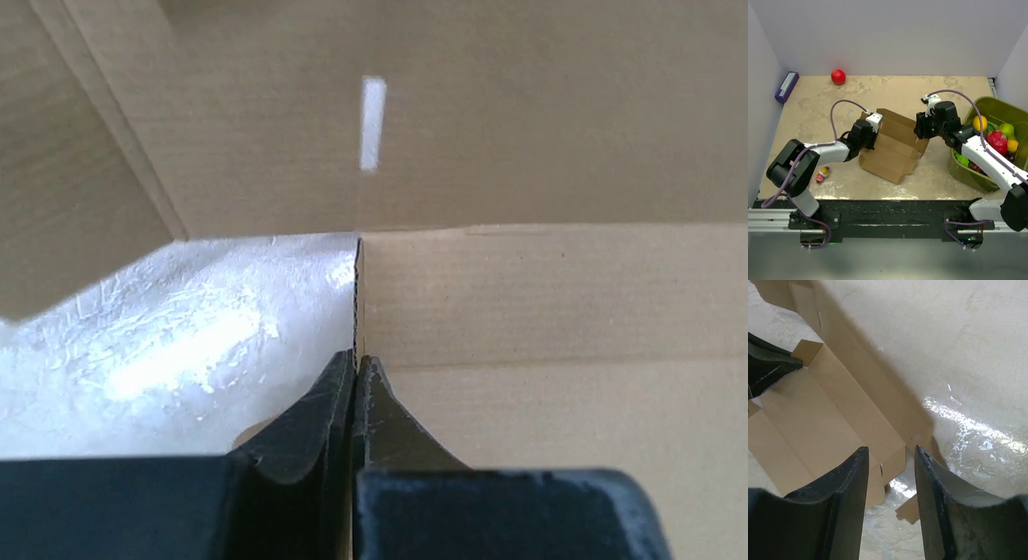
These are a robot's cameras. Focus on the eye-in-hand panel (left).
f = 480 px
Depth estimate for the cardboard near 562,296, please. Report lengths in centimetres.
Close to 17.3 cm.
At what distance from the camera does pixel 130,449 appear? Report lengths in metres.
0.169 m, roughly.
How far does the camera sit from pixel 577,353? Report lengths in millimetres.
175 mm from the camera.
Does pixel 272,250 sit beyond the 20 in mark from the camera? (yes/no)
no
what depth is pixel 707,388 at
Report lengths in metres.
About 0.176 m from the camera.
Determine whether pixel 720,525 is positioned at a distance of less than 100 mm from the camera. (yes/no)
no
